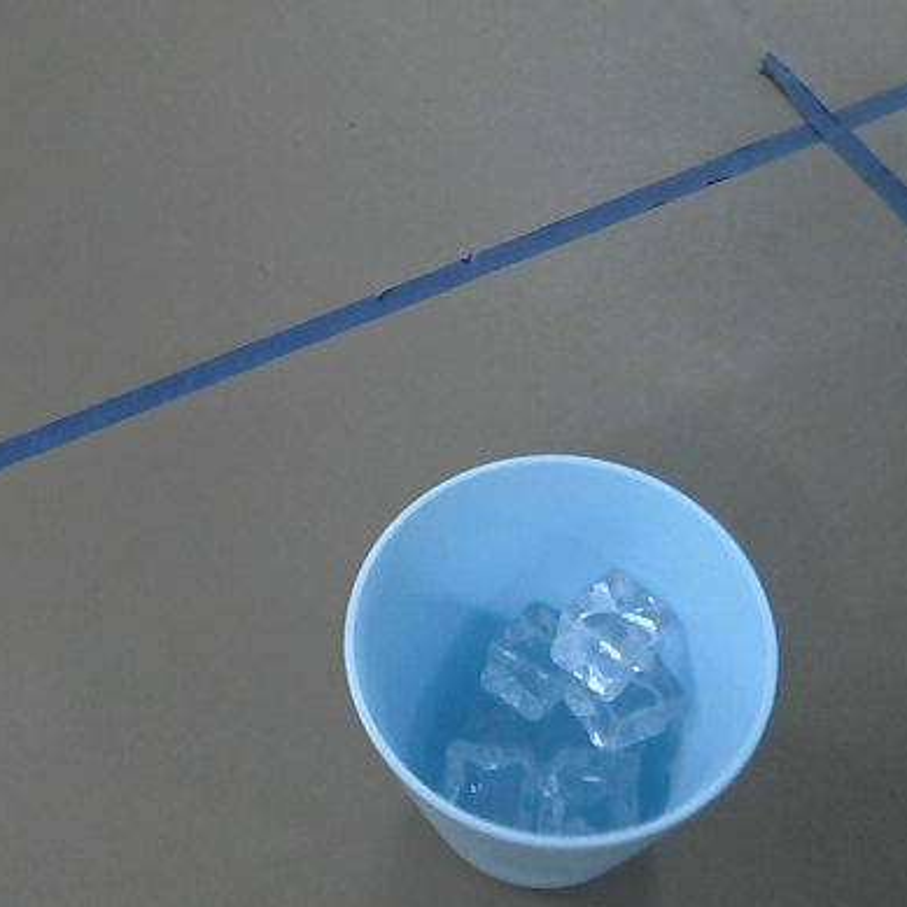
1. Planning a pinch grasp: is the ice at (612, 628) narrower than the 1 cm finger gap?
No
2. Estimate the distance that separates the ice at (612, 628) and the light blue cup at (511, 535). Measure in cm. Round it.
3
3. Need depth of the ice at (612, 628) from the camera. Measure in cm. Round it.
23
